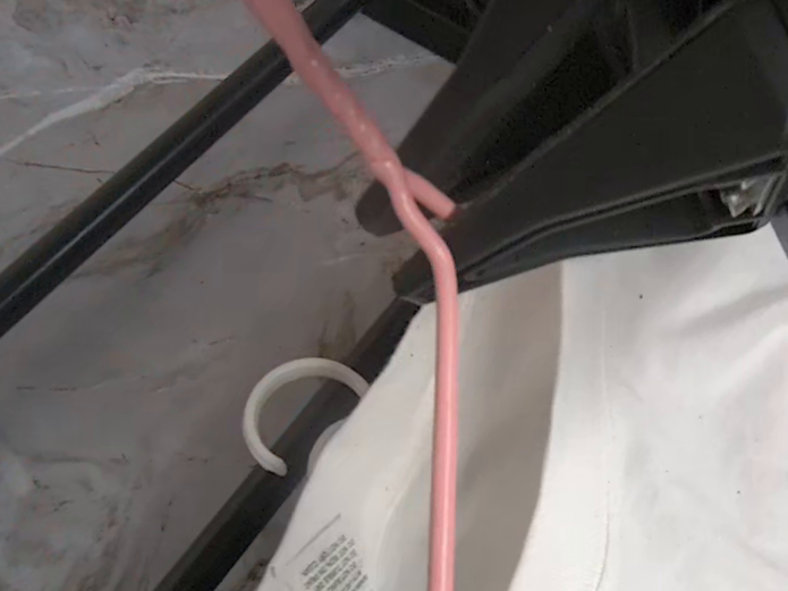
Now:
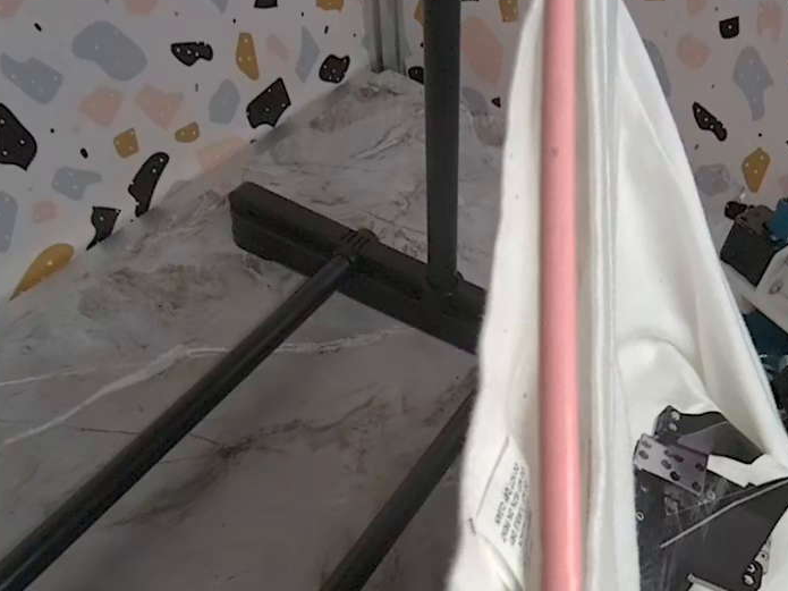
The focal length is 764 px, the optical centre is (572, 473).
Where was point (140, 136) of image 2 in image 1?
out of view
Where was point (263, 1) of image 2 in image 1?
out of view
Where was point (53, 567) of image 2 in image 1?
[5, 323]
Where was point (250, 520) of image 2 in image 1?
[233, 277]
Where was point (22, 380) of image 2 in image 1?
out of view
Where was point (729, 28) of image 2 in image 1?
out of view
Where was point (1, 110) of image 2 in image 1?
out of view
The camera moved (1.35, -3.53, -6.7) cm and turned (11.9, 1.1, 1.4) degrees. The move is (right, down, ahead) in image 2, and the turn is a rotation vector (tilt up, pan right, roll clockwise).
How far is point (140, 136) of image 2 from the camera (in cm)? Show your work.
Same point in image 1: out of view, so can't triangulate
Estimated depth ≈ 63.8 cm
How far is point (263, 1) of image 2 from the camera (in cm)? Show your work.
Same point in image 1: out of view, so can't triangulate
Estimated depth ≈ 69.9 cm
